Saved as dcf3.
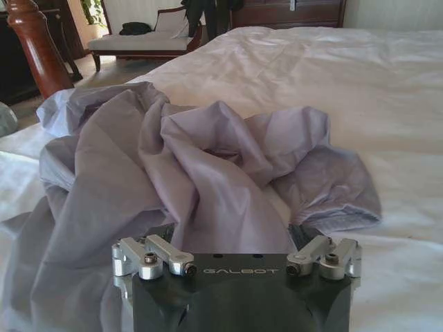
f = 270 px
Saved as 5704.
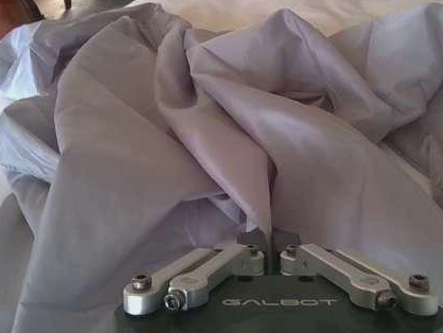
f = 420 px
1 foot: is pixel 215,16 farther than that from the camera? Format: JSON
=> {"value": true}
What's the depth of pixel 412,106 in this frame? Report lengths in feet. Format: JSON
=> {"value_ft": 1.1}
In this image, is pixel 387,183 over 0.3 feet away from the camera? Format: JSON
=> {"value": true}
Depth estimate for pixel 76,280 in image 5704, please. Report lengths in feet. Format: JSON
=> {"value_ft": 0.8}
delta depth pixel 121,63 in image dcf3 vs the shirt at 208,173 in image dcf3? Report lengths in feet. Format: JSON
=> {"value_ft": 12.3}
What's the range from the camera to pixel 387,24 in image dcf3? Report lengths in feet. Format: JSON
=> {"value_ft": 9.3}
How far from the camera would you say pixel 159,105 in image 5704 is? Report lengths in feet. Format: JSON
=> {"value_ft": 1.1}
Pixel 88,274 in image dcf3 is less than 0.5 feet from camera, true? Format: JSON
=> {"value": false}
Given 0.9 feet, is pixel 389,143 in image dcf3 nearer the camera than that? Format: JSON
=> {"value": false}
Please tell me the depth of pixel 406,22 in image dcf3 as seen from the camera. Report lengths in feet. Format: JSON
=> {"value_ft": 9.1}
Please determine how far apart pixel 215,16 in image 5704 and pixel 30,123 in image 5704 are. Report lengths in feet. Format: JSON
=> {"value_ft": 1.4}
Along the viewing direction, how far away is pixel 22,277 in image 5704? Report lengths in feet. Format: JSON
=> {"value_ft": 0.9}
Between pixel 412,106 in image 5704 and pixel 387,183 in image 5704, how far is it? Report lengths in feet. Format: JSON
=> {"value_ft": 0.4}
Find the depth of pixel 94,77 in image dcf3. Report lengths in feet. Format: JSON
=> {"value_ft": 11.4}
